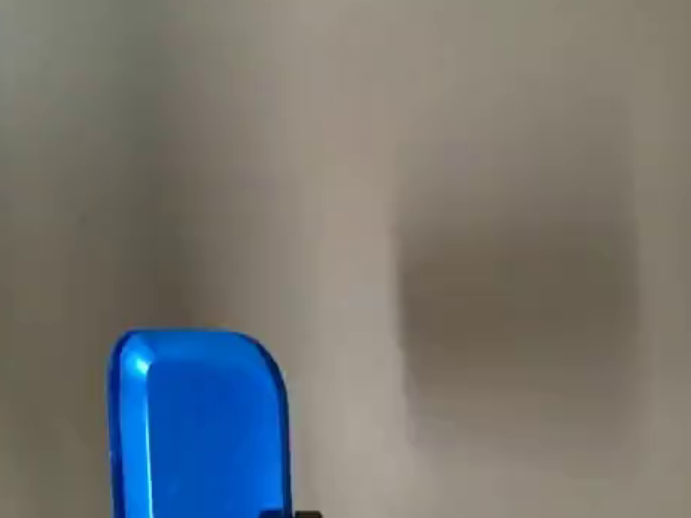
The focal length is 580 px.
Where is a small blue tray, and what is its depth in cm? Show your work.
Location: (197, 395)
Opposite edges: (112, 471), (288, 464)
Apparent size = sqrt((288 - 112)^2 + (471 - 464)^2) = 176 px
True size ≈ 5.5 cm
Distance from the camera = focal length * true size / apparent size = 580 * 5.5 / 176 = 18.1 cm
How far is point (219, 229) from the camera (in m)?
0.328
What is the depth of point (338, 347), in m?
0.300
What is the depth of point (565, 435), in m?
0.252
